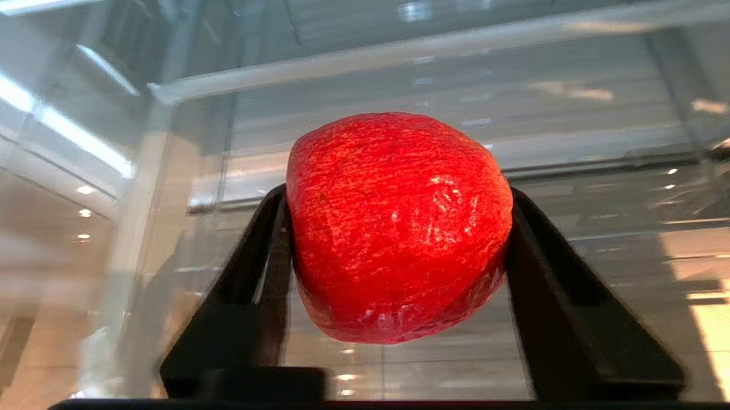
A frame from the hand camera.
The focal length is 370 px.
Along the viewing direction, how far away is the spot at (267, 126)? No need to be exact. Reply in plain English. About 14 inches.
